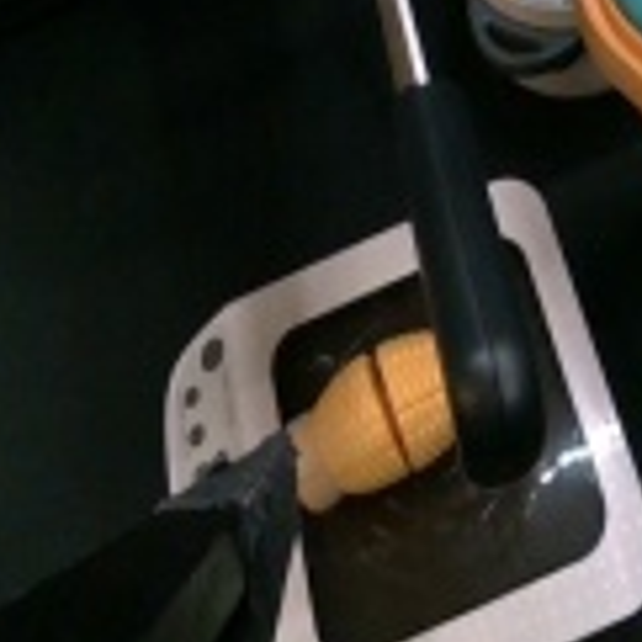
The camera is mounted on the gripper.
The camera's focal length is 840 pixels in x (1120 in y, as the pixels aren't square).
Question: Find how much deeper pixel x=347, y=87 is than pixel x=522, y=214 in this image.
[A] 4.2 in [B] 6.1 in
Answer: [A]

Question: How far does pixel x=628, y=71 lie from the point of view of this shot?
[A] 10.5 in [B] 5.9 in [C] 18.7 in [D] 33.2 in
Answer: [A]

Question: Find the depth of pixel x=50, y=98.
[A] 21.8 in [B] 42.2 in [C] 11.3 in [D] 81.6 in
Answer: [A]

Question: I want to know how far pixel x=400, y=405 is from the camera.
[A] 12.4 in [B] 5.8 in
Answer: [A]

